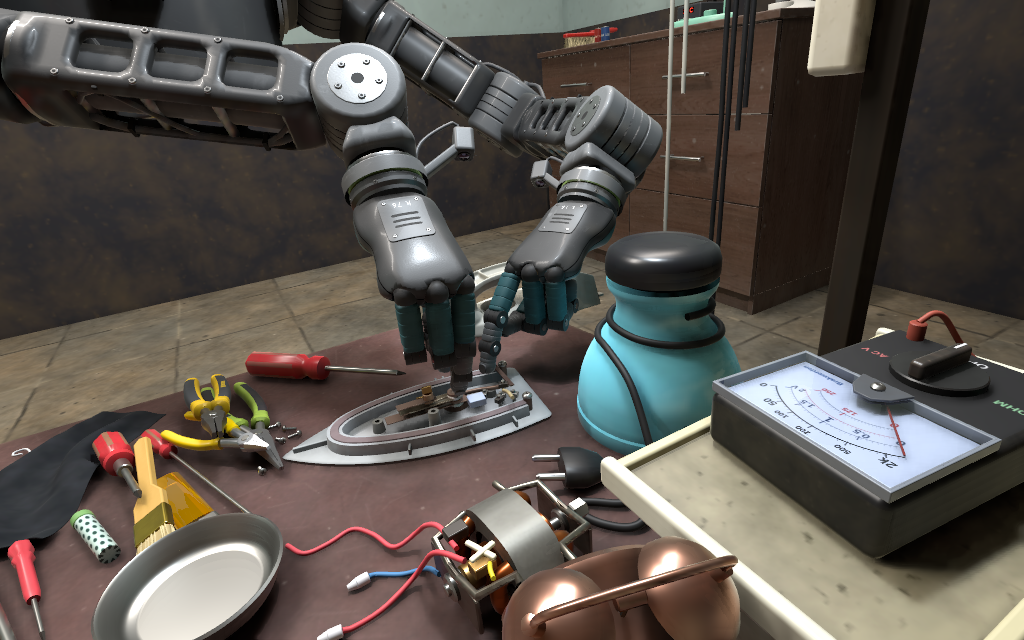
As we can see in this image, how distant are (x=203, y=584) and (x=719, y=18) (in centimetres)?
183.9

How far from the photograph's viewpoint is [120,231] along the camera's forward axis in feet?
7.194

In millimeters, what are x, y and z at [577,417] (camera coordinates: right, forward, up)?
(52, 418, -78)

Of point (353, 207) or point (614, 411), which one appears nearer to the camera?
point (614, 411)

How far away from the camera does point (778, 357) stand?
1454mm

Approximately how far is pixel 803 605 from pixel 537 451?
0.708 feet

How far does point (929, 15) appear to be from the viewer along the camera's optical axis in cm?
152.1

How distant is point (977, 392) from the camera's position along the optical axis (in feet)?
0.771

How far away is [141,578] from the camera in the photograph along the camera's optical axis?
0.957 ft

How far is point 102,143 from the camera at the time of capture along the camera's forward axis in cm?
207.7

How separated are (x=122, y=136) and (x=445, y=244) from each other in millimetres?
2394

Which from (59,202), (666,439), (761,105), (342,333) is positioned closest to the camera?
(666,439)

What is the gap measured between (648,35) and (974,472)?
183.8 centimetres

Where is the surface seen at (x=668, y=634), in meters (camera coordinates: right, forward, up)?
(0.052, 0.174, -0.104)

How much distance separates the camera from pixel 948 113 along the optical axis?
154.5 centimetres

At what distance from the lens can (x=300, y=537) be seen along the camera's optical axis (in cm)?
32.7

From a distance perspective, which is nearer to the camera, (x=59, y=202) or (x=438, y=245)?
(x=438, y=245)

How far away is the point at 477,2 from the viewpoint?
263.7 cm

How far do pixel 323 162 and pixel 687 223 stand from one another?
1.706 meters

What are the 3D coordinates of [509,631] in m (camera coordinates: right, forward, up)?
(-0.001, 0.167, -0.099)

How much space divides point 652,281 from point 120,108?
416mm

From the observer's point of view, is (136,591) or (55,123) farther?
(55,123)

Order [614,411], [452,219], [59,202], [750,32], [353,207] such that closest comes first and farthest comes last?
[614,411] → [353,207] → [750,32] → [59,202] → [452,219]
